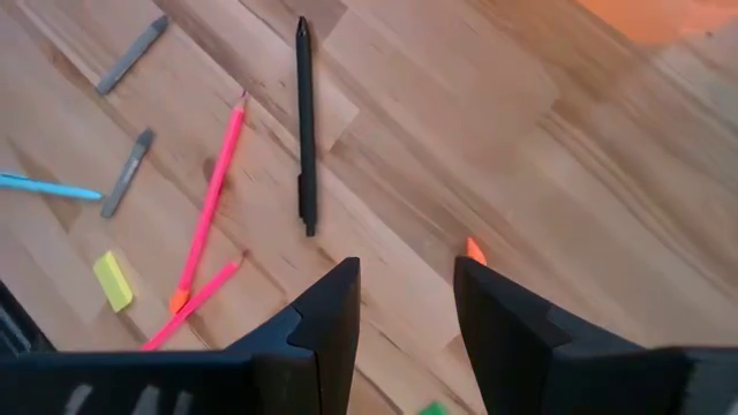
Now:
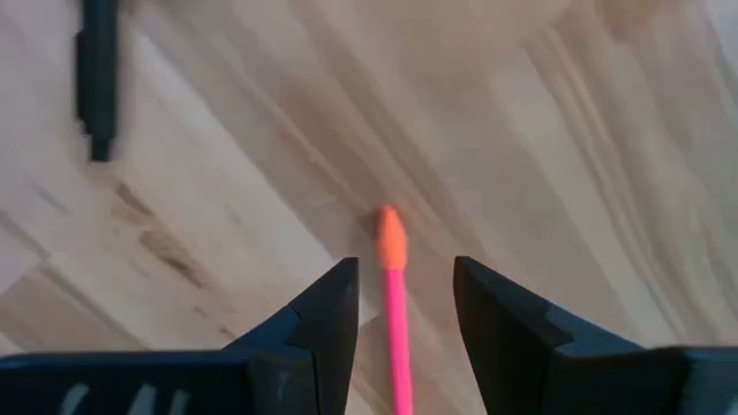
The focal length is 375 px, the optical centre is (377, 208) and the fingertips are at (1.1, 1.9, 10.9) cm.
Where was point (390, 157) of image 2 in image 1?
[465, 206]
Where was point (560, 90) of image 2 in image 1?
[572, 145]
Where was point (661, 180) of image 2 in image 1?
[675, 188]
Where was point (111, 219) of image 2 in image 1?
[316, 269]
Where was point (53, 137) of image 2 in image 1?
[287, 228]
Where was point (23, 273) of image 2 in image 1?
[275, 305]
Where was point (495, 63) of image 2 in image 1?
[520, 137]
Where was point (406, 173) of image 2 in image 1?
[477, 215]
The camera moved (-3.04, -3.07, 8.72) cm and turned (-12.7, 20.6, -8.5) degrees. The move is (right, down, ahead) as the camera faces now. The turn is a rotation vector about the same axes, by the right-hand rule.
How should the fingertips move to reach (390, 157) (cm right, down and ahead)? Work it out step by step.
Match in image 1: (465, 206)
Lens distortion: small
Without the rotation = (465, 206) rotated by (12.7, -20.6, 8.5) degrees = (334, 125)
Shift in x = 334 - 390 = -56 px
Pixels from centre = 334 - 377 = -43 px
Depth = (focal length * move right - pixels from centre * move ahead) / shift = (375 * (-3.04) - (-43) * 8.72) / (-56) = (-1140 - (-374.96)) / (-56) = -765.04 / (-56) = 13.7 cm
Right of the camera = (x - centre x) * depth / focal length = (390 - 377) * 13.7 / 375 = 0.5 cm
Down from the camera = (y - centre y) * depth / focal length = (157 - 208) * 13.7 / 375 = -1.9 cm
From the fingertips = (right, down, depth) - fingertips = (0.5, -1.9, 13.7) - (1.1, 1.9, 10.9) = (-0.6, -3.8, 2.8) cm
Would the fingertips close on that exact spot? no
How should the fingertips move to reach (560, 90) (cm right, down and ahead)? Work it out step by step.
Match in image 1: (572, 145)
Lens distortion: small
Without the rotation = (572, 145) rotated by (12.7, -20.6, 8.5) degrees = (440, 86)
Shift in x = 440 - 560 = -120 px
Pixels from centre = 440 - 377 = 63 px
Depth = (focal length * move right - pixels from centre * move ahead) / shift = (375 * (-3.04) - 63 * 8.72) / (-120) = (-1140 - 549.36) / (-120) = -1689.36 / (-120) = 14.1 cm
Right of the camera = (x - centre x) * depth / focal length = (560 - 377) * 14.1 / 375 = 6.9 cm
Down from the camera = (y - centre y) * depth / focal length = (90 - 208) * 14.1 / 375 = -4.4 cm
From the fingertips = (right, down, depth) - fingertips = (6.9, -4.4, 14.1) - (1.1, 1.9, 10.9) = (5.8, -6.3, 3.2) cm
Would the fingertips close on that exact spot? no
